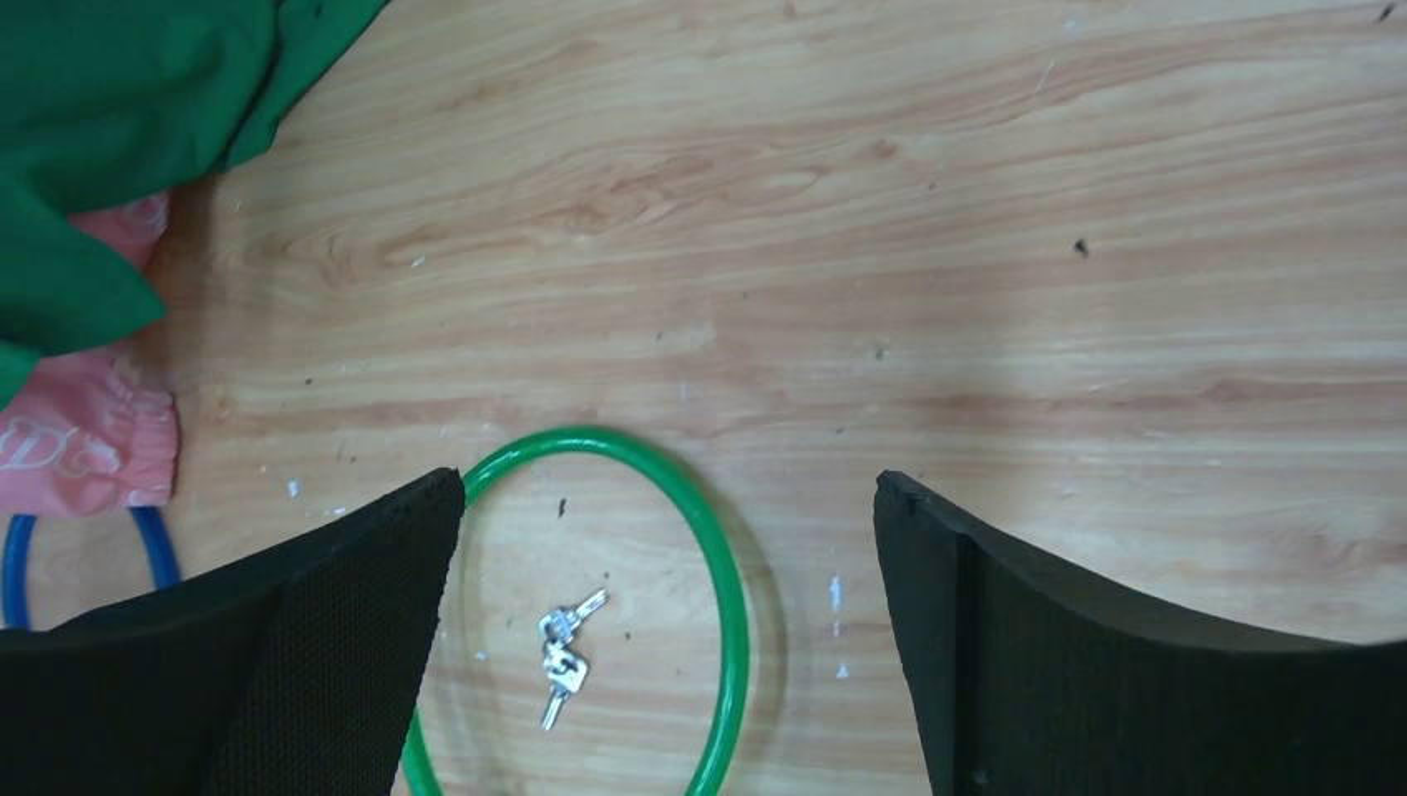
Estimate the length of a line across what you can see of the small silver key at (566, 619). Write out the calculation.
Actual span ≈ 3.7 cm
Opposite edges: (545, 641), (595, 590)
Span in pixels = √((595 − 545)² + (641 − 590)²) = 71 px
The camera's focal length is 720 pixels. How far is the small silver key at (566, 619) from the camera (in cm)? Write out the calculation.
Distance from the camera = focal length × actual span ÷ span in pixels = 720 × 3.7 ÷ 71 = 37.5 cm
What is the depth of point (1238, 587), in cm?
25.0
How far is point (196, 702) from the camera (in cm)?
6.9
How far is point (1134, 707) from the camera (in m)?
0.061
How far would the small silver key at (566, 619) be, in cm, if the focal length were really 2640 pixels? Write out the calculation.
Distance from the camera = focal length × actual span ÷ span in pixels = 2640 × 3.7 ÷ 71 = 137.6 cm
